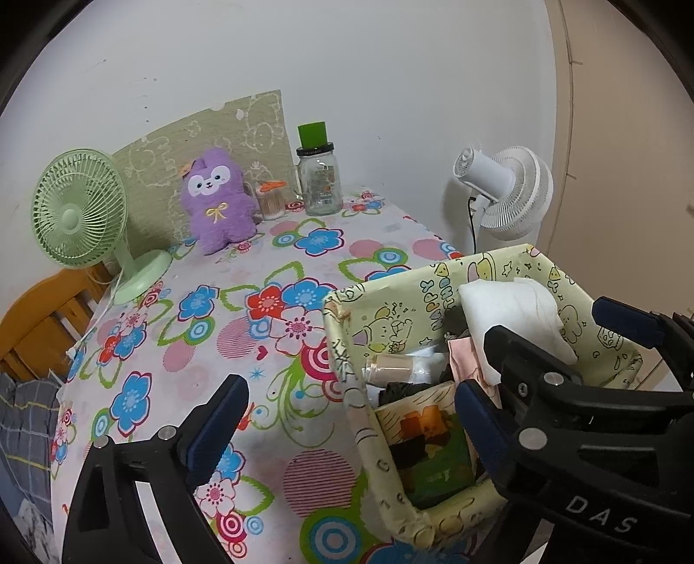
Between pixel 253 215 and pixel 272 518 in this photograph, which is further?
pixel 253 215

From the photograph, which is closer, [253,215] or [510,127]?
[253,215]

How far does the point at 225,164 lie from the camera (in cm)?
44.3

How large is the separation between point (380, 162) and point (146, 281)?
2.011 feet

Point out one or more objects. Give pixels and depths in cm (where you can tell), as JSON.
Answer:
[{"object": "green desk fan", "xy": [80, 213]}, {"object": "green lid", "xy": [313, 135], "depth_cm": 41.2}, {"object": "wooden chair", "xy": [38, 321]}, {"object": "flowered tablecloth", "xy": [242, 304], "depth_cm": 33.8}, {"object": "cloth", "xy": [512, 308], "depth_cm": 14.9}, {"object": "purple plush", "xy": [218, 208], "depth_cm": 43.2}]

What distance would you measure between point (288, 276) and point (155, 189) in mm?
424

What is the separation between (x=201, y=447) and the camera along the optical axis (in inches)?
2.67

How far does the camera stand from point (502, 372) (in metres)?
0.085

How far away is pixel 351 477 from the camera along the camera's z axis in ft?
0.566

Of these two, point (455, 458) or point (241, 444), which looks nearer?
point (455, 458)

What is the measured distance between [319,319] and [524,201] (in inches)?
22.93

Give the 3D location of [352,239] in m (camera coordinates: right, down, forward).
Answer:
(0.003, -0.103, 0.425)

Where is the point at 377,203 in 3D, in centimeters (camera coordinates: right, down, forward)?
(5.6, -20.9, 52.9)

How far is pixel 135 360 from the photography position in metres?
0.278

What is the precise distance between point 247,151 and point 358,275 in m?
0.409

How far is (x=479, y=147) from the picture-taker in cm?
67.6

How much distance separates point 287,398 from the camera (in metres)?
0.230

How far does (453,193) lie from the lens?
0.758 metres
